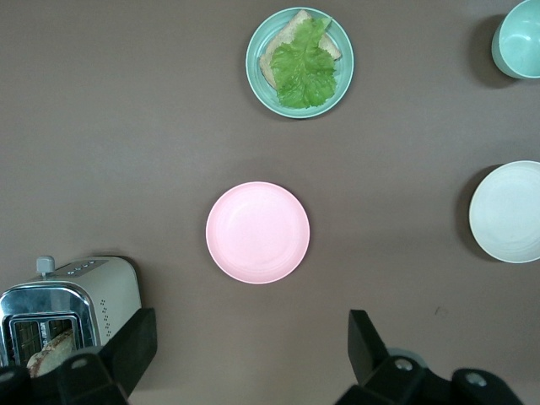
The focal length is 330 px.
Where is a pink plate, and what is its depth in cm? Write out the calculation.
Pixel: (257, 233)
Edges: (206, 232), (310, 232)
Size in the image = 310 - 206 = 104 px
Physical size: about 19.9 cm
Distance = focal length * physical size / size in the image = 330 * 19.9 / 104 = 63.1 cm
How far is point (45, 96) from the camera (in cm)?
62.1
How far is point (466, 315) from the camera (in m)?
0.664
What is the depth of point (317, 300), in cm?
66.2
